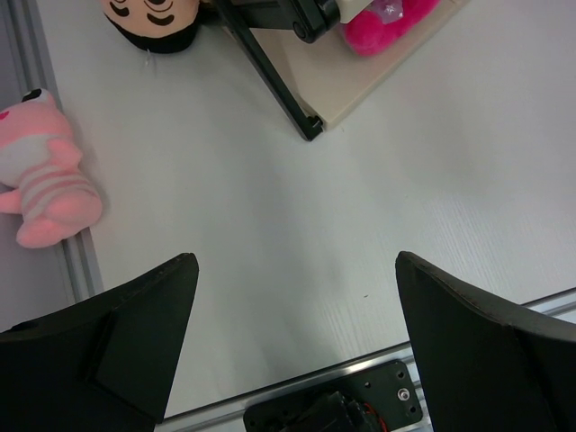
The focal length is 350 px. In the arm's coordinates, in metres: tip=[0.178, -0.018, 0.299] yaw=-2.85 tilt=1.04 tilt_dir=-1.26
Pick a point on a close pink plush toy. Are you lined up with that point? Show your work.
Close pink plush toy: pixel (58, 202)
Going straight down, the gripper lands at: (306, 271)
Gap right in the picture: about -0.263 m
Gap up in the picture: about 0.071 m
Picture right, in the arm's axes = (cos(yaw), sin(yaw)) = (cos(-2.85), sin(-2.85)) = (-0.958, -0.287)
Picture up, in the arm's axes = (-sin(yaw), cos(yaw)) = (0.287, -0.958)
Move = gap right * picture right + gap up * picture up = -0.263 * (-0.958, -0.287) + 0.071 * (0.287, -0.958) = (0.272, 0.007) m
Goal = tip + move = (0.178, -0.018) + (0.272, 0.007) = (0.450, -0.011) m
Distance to move = sqrt(0.272^2 + 0.007^2) = 0.272 m
Lined up (within 0.02 m)? 0.272 >= 0.02, so no
